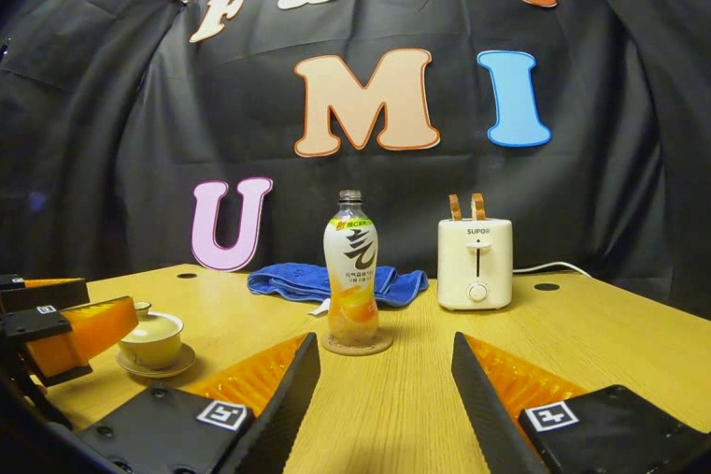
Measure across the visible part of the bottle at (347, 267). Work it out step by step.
Actual size ≈ 5.3 cm
Opposite edges: (327, 267), (375, 267)
Size in the image = 375 - 327 = 48 px
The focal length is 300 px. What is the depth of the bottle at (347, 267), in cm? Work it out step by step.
Depth = focal length × actual size / size in the image = 300 × 5.3 / 48 = 33.1 cm
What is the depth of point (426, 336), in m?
0.360
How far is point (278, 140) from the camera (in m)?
0.736
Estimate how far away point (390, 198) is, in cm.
68.9
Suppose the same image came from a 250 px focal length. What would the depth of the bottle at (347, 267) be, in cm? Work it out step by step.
Depth = focal length × actual size / size in the image = 250 × 5.3 / 48 = 27.6 cm
